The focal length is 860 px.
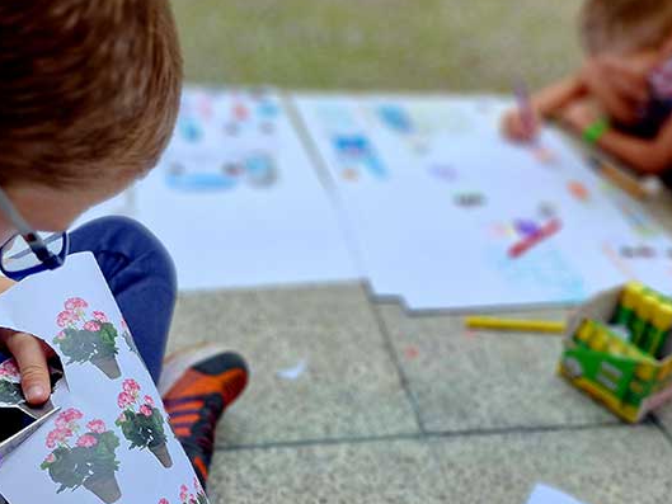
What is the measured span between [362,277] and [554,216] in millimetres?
460

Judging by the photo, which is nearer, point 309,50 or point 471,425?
point 471,425

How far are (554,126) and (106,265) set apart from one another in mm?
1392

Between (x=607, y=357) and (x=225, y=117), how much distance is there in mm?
1006

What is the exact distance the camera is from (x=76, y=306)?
786mm

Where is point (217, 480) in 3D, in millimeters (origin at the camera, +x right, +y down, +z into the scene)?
(-139, 269, 999)

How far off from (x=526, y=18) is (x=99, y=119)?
97.8 inches

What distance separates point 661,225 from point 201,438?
3.57ft

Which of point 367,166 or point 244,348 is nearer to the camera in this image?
point 244,348

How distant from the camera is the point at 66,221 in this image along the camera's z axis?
62 centimetres

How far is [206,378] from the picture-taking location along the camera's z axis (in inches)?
40.8

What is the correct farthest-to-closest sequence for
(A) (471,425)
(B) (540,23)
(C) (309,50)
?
(B) (540,23) > (C) (309,50) > (A) (471,425)

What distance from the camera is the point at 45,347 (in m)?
0.78

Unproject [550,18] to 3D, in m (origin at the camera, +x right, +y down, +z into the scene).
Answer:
(0.70, -0.76, 2.83)

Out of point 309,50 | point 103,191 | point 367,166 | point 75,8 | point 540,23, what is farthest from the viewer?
point 540,23

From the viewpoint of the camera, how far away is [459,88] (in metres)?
2.22

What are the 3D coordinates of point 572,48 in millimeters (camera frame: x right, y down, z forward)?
(710, -611, 2597)

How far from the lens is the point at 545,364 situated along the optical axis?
125 centimetres

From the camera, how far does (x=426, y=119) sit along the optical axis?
1.95m

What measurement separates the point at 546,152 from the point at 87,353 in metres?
1.35

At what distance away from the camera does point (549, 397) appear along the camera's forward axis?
1.19 metres

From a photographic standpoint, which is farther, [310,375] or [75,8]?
[310,375]

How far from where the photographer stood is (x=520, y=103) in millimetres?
1921
